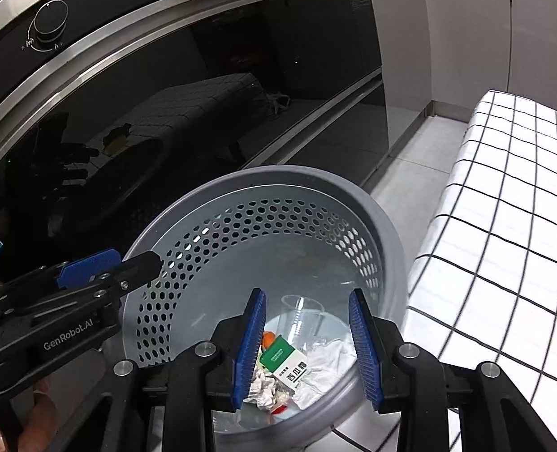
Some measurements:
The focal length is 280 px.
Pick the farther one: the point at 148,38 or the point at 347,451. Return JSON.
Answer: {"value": "point at 148,38"}
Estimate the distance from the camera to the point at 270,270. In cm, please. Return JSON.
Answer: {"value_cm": 37.7}
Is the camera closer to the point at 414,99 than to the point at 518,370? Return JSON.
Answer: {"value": false}
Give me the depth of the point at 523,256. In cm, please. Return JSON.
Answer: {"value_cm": 15.4}
